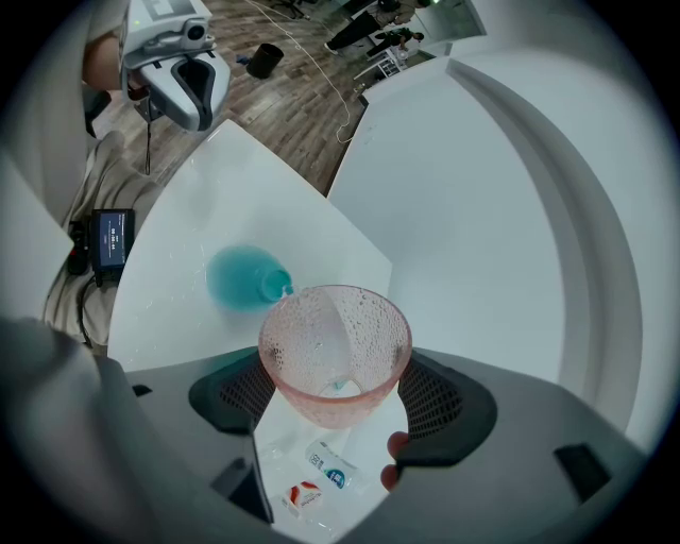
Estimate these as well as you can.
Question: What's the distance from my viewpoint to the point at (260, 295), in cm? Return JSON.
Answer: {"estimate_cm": 11.6}

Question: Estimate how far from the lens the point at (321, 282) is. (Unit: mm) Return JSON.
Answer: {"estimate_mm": 340}

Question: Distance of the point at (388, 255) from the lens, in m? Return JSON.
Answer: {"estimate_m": 0.680}

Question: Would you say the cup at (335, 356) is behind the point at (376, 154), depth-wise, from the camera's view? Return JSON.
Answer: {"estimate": false}

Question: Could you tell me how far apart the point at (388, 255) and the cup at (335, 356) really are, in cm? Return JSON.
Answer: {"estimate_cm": 62.4}

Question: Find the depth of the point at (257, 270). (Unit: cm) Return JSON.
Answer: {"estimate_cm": 11.9}

